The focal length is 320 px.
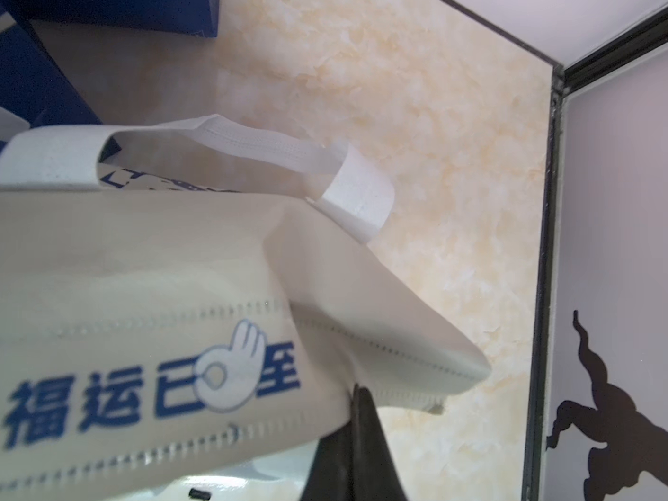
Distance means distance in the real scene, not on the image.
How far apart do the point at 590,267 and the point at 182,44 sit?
602 millimetres

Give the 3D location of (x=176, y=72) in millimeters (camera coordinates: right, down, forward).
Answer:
(-159, -169, 320)

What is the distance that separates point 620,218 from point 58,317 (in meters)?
0.598

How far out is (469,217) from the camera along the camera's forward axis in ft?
1.357

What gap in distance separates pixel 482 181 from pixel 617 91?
29.0 cm

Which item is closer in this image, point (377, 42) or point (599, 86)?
point (377, 42)

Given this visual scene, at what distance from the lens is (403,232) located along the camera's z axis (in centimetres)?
38.3

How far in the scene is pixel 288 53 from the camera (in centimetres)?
35.6

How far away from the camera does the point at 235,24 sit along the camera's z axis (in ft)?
1.120

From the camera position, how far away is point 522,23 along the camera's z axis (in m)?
0.473

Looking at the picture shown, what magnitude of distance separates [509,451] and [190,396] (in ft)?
1.517

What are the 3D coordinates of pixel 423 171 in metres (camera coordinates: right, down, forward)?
(0.116, -0.096, 0.398)

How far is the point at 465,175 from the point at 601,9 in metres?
0.316

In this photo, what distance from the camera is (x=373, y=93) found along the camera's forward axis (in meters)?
0.385

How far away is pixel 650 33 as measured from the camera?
1.352ft

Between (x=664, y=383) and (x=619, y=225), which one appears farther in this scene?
(x=619, y=225)

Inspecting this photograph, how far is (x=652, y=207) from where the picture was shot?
0.400m

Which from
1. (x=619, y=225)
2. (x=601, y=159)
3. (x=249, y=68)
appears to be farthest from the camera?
(x=601, y=159)

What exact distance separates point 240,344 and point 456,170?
40.0 cm

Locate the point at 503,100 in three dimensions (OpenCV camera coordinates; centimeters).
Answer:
(25.3, -20.8, 44.8)

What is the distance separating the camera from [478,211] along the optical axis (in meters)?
0.419

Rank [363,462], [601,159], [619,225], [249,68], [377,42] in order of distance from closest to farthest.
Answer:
[363,462] → [249,68] → [377,42] → [619,225] → [601,159]

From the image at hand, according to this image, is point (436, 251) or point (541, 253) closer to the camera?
point (436, 251)
